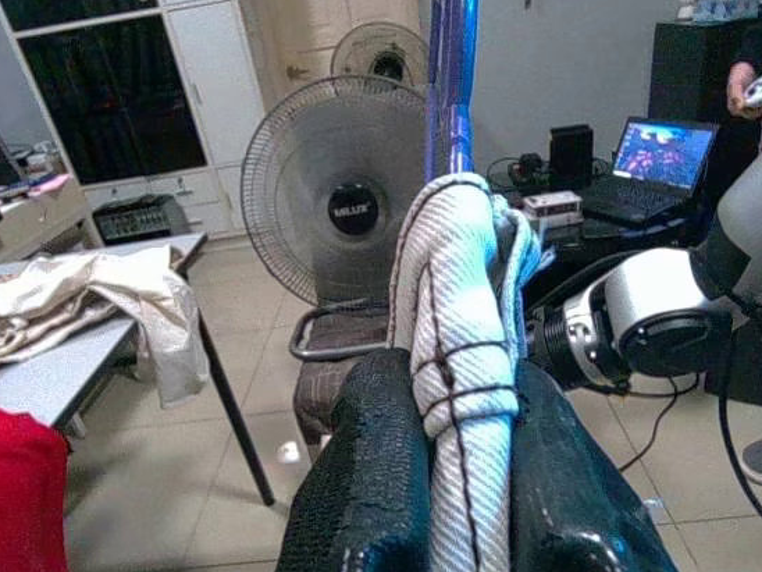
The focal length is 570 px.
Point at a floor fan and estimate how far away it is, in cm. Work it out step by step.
Location: (348, 205)
Endpoints: (333, 77), (333, 304)
Size in the image = 304 - 77 = 227 px
Real size ≈ 43.1 cm
Depth = focal length * real size / size in the image = 570 * 43.1 / 227 = 108.2 cm
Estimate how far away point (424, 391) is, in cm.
7.1
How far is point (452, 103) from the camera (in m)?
0.11
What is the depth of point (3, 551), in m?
0.50
